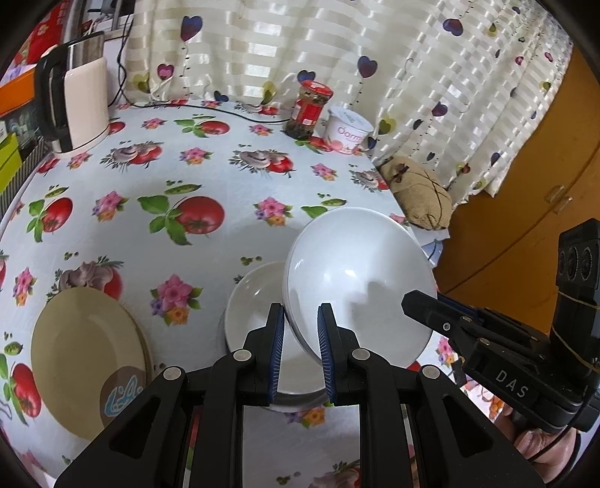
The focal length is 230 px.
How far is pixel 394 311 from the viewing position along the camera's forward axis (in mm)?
162

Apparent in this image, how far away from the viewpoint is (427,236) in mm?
710

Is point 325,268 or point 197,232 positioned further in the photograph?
point 197,232

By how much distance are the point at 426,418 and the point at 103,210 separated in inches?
14.73

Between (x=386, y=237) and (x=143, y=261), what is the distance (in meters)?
0.251

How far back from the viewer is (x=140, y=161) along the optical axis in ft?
0.974

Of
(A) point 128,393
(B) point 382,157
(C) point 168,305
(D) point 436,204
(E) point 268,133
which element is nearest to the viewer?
(A) point 128,393

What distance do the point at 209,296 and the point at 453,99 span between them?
0.898 metres

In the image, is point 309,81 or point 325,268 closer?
point 325,268

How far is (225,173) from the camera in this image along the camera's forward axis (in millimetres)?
340

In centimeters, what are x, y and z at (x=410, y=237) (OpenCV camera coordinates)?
(8.3, -1.1, 15.7)

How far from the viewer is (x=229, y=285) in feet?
0.809

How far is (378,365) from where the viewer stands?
70 mm

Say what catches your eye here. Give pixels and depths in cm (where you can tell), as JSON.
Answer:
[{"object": "tan plate", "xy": [83, 345]}, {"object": "tilted white bowl", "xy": [356, 270], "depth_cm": 17.4}]

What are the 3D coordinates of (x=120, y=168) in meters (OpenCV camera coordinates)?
(-0.290, -0.137, 0.275)

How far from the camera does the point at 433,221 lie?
63.4cm

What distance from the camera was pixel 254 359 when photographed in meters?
0.077

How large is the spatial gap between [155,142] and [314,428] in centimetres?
49.9
